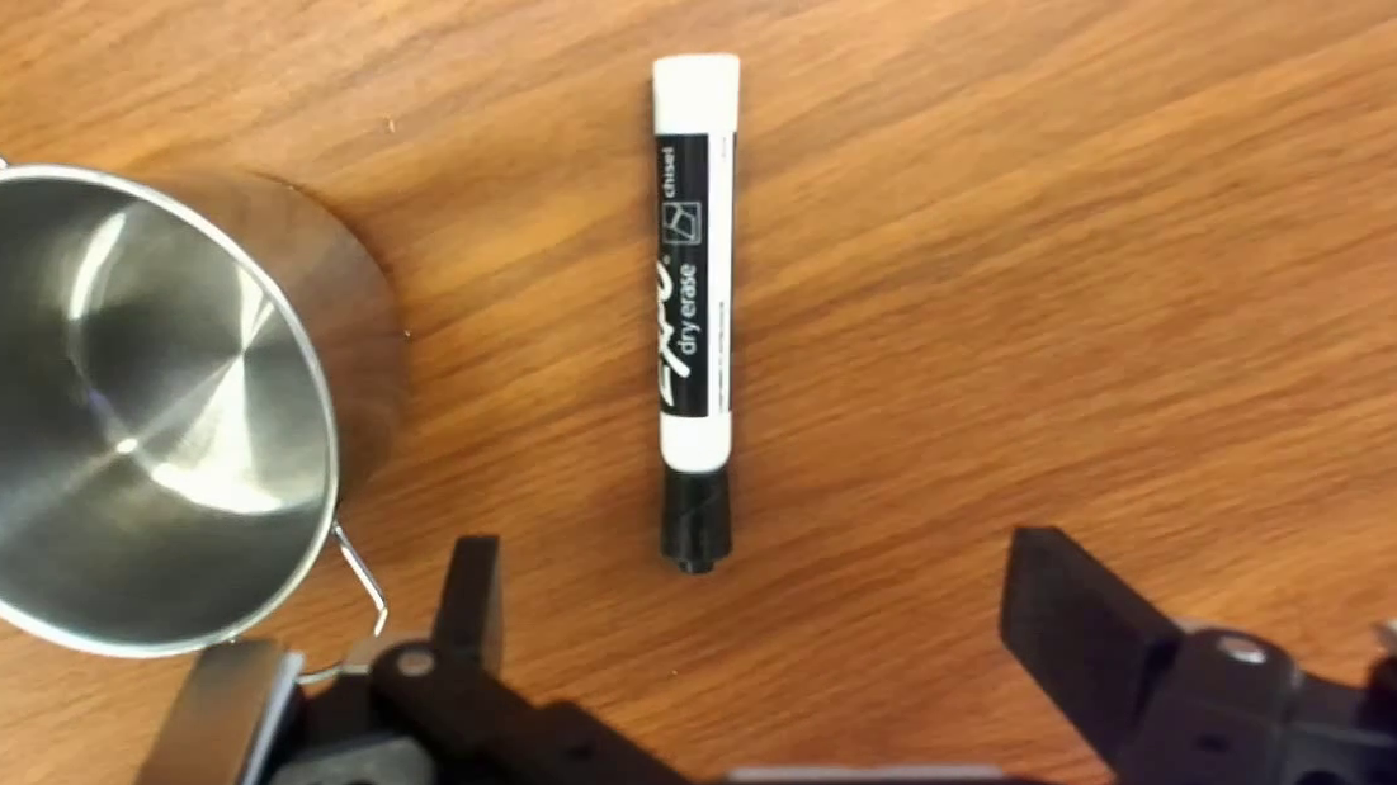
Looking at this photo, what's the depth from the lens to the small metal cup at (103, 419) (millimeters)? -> 247 millimeters.
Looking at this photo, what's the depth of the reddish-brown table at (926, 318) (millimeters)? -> 233 millimeters.
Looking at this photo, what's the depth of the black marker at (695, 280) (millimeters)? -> 221 millimeters.
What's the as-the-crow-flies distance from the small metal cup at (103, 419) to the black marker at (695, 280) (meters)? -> 0.160 meters.
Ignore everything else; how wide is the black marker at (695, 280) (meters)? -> 0.018 meters.
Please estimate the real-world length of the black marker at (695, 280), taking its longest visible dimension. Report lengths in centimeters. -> 12.9 centimeters.
